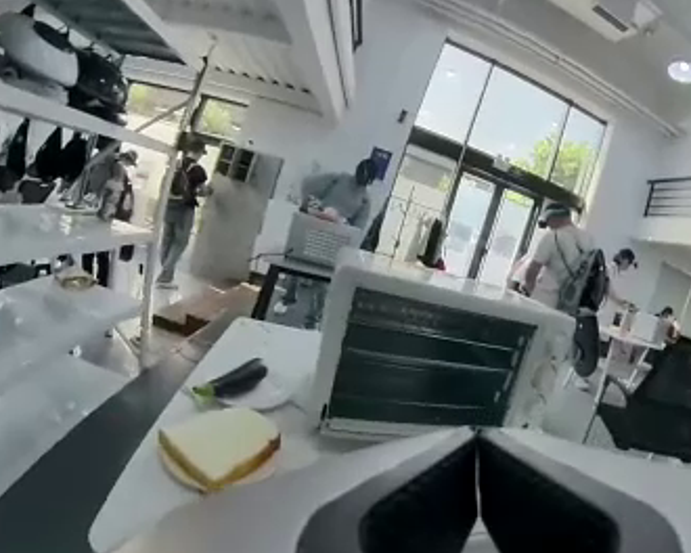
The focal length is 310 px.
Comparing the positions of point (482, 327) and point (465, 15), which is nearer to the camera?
point (482, 327)

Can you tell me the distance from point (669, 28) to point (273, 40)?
5.777 metres

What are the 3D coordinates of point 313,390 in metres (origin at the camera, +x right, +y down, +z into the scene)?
(-0.052, 0.162, 0.461)

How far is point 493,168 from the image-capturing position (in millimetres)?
4732

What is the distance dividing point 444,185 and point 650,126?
14.910 feet

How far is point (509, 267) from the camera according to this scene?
16.486 feet

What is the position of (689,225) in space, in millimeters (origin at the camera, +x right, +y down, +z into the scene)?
(5347, -860, 2965)

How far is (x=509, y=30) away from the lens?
378.1cm

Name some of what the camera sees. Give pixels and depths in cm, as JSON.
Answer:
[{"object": "toaster oven", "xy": [436, 352], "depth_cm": 47.9}]

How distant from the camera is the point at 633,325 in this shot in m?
2.191

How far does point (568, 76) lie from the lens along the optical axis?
3.989 m

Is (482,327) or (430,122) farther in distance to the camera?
(430,122)

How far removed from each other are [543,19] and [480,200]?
3.421 meters

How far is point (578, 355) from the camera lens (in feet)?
5.487

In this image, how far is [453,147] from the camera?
15.580ft

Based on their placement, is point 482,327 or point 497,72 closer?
point 482,327

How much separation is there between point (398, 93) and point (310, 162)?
172.7 centimetres

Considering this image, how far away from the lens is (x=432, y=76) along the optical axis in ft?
15.049
